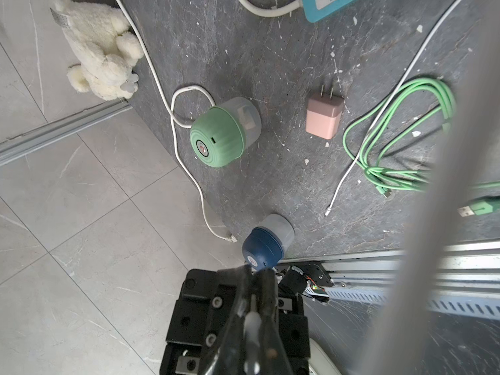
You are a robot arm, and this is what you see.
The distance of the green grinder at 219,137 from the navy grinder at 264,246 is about 9.6 inches.
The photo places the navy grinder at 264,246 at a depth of 19.0 inches.
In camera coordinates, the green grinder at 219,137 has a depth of 13.4 inches.
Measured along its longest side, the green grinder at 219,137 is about 5.0 inches.
